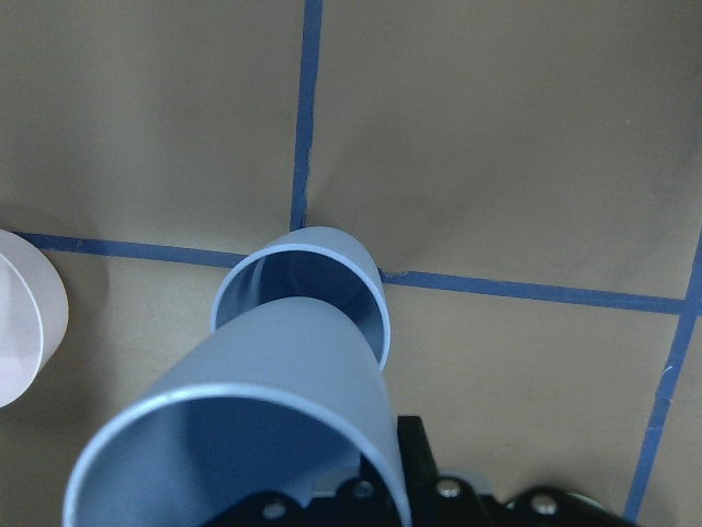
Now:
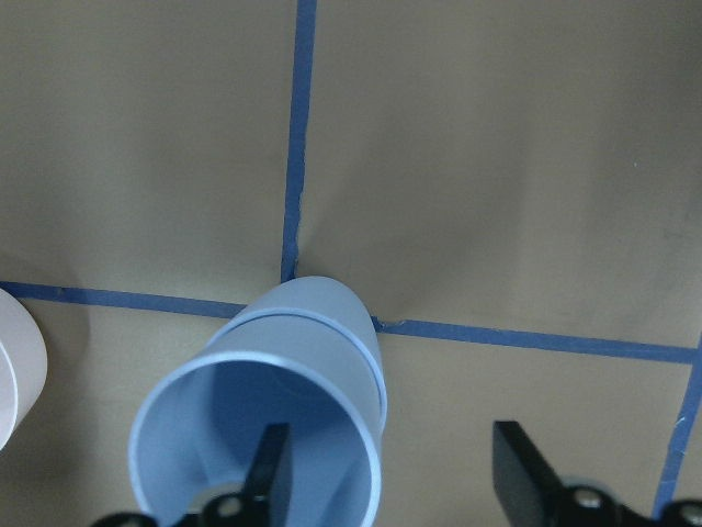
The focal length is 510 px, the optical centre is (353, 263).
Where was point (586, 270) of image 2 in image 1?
[579, 223]
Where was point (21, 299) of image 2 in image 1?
[43, 250]
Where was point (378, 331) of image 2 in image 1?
[383, 281]
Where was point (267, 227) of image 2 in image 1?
[277, 181]
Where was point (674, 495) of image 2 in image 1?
[660, 441]
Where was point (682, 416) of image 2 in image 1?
[670, 365]
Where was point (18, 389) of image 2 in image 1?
[43, 330]
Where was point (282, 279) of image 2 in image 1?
[291, 229]
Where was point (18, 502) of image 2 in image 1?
[39, 446]
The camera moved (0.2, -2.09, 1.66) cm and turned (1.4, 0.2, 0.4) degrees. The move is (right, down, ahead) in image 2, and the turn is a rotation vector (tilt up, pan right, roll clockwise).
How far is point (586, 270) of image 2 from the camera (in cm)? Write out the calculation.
Same point in image 1: (579, 223)
Lens distortion: small
With the camera's turn undone = (579, 223) rotated by (-1.4, -0.2, -0.4) degrees = (576, 234)
Shift in y = 234 - 270 = -36 px
Pixels from centre = 234 - 263 = -29 px
Depth = (focal length * move down - pixels from centre * move ahead) / shift = (510 * (-2.09) - (-29) * 1.66) / (-36) = (-1065.9 - (-48.14)) / (-36) = -1017.76 / (-36) = 28.3 cm
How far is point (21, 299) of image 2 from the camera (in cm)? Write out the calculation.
Same point in image 1: (43, 250)
Lens distortion: small
With the camera's turn undone = (43, 250) rotated by (-1.4, -0.2, -0.4) degrees = (41, 265)
Shift in y = 265 - 299 = -34 px
Pixels from centre = 265 - 263 = 2 px
Depth = (focal length * move down - pixels from centre * move ahead) / shift = (510 * (-2.09) - 2 * 1.66) / (-34) = (-1065.9 - 3.32) / (-34) = -1069.22 / (-34) = 31.4 cm
